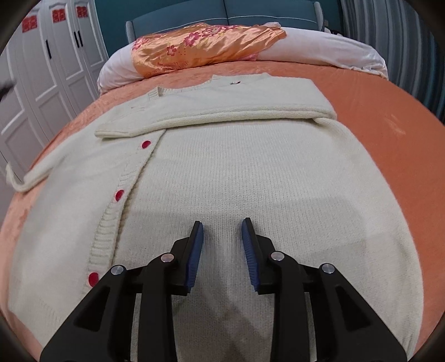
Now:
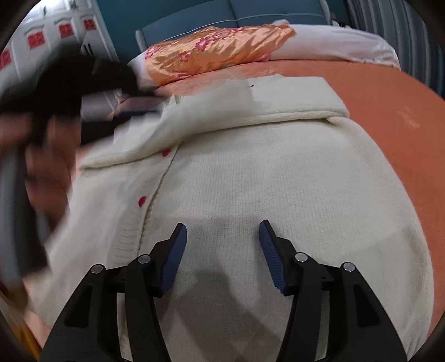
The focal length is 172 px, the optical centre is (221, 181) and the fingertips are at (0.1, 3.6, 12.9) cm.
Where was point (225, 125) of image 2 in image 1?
[210, 119]
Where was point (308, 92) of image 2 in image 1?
[295, 92]
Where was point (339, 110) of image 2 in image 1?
[326, 112]
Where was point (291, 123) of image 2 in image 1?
[277, 121]
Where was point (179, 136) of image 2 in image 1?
[161, 127]
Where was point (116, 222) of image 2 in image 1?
[92, 218]
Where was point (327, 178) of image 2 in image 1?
[313, 178]
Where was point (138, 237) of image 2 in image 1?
[115, 234]
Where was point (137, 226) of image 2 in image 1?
[113, 222]
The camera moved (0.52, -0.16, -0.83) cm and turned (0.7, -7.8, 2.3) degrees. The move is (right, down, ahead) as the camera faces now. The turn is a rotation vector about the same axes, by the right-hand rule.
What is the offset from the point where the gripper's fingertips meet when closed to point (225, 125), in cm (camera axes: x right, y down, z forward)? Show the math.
Match in image 1: (210, 119)
Lens distortion: small
Corrected for the turn = (210, 119) rotated by (-0.7, 7.8, -2.3) degrees = (231, 121)
Parallax in x = 231 − 225 = 6 px, too small to triangulate
Estimated depth ≈ 22.2 cm
Right of the camera ≈ 0.5 cm
Down from the camera ≈ -7.6 cm
Offset = (right, down, depth) − fingertips = (0.5, -7.6, 22.2) − (0.1, 3.6, 12.9) = (0.4, -11.2, 9.3) cm
Would the fingertips close on that exact spot? no
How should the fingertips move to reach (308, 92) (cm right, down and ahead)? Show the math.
Match in image 1: (295, 92)
Lens distortion: too large to triangulate
Estimated depth ≈ 22.9 cm
Right of the camera ≈ 14.3 cm
Down from the camera ≈ -14.7 cm
Offset = (right, down, depth) − fingertips = (14.3, -14.7, 22.9) − (0.1, 3.6, 12.9) = (14.2, -18.3, 10.0) cm
Would the fingertips close on that exact spot? no
